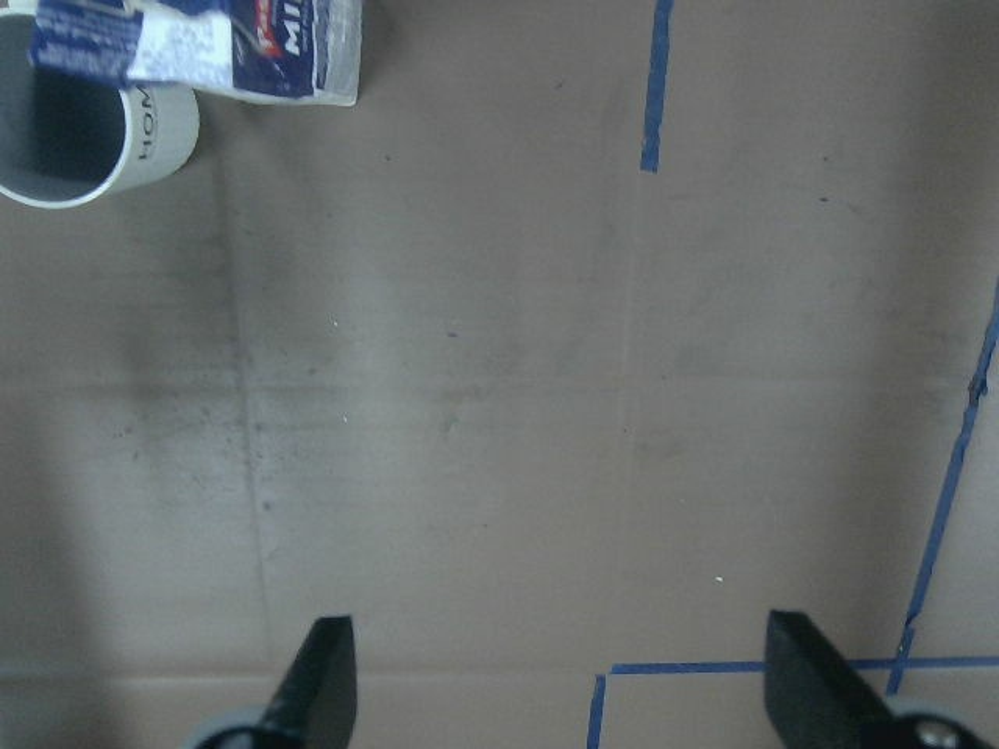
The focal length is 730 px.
### What vertical jog, in the end effector's frame, puts the fingertips in line with the cup at (80, 139), in cm?
up by 16.2

### What vertical jog, in the end effector's frame, puts the fingertips in line with the milk at (233, 55), in cm?
up by 15.3

### After a 40 centimetres push forward along its pointing axis, is the end effector still shy of the cup at (80, 139)?
No.

### Camera view: the cup at (80, 139) left or right of the gripper?
left

### How far past the fingertips, in the pointing direction, is the milk at (233, 55), in cm?
8.7

